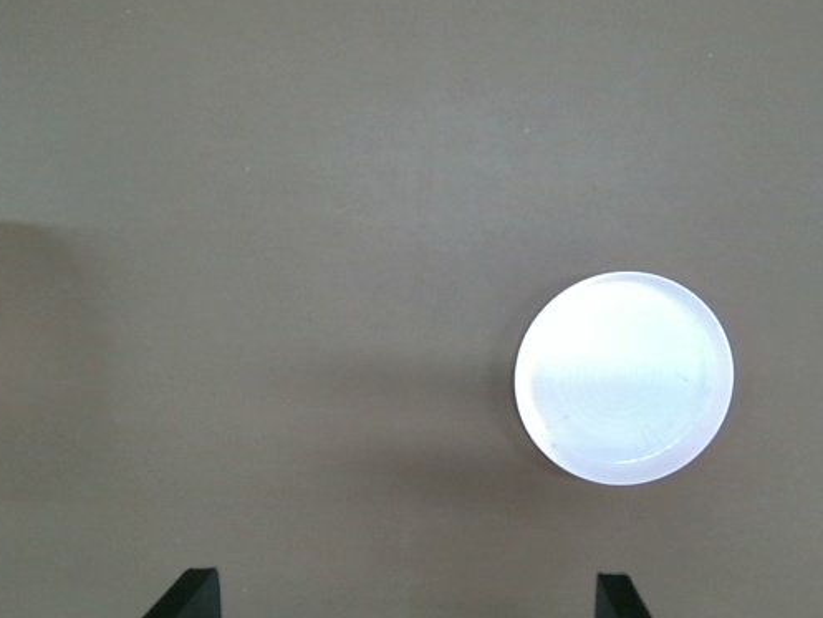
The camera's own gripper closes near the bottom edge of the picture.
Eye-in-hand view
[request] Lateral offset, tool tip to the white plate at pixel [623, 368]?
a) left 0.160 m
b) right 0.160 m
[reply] b
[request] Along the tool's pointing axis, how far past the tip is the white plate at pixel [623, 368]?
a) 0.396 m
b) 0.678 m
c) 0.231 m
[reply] a
